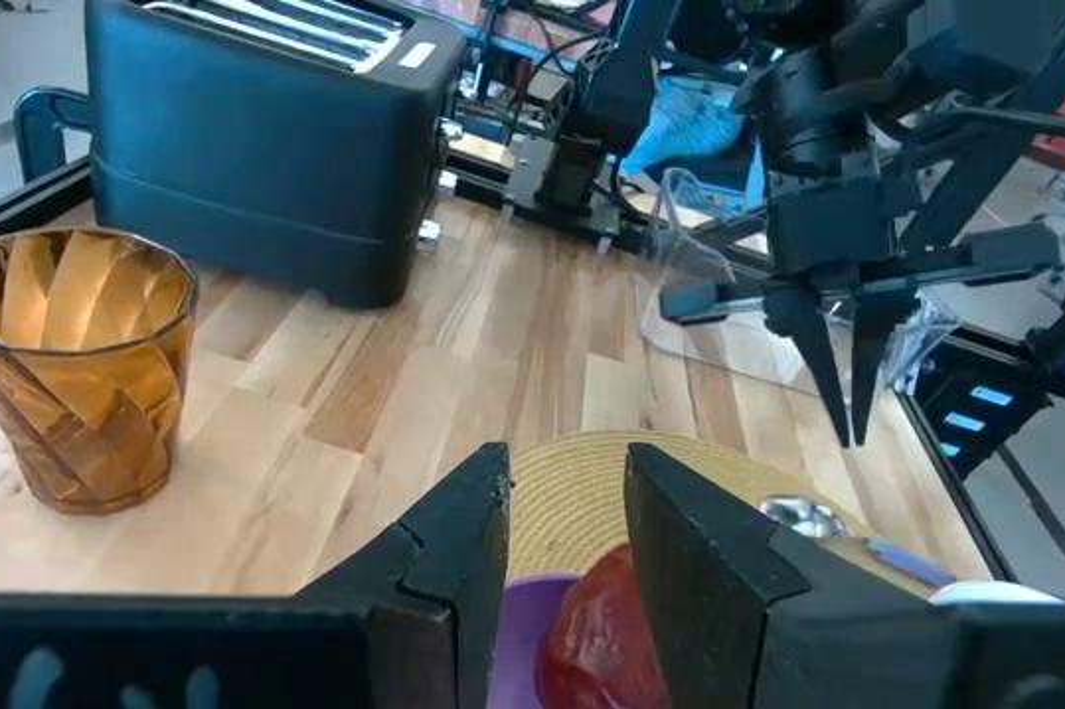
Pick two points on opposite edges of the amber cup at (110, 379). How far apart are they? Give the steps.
True size ≈ 13.3 cm
Edges: (35, 232), (164, 483)
Size in pixels = √((164 - 35)² + (483 - 232)²) = 282 px
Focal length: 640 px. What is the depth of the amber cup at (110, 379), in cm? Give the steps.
Depth = focal length · true size / size in pixels = 640 · 13.3 / 282 = 30.2 cm
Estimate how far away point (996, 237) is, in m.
0.293
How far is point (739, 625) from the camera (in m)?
0.064
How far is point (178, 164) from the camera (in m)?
0.421
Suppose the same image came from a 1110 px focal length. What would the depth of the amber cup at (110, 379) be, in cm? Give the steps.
Depth = focal length · true size / size in pixels = 1110 · 13.3 / 282 = 52.4 cm
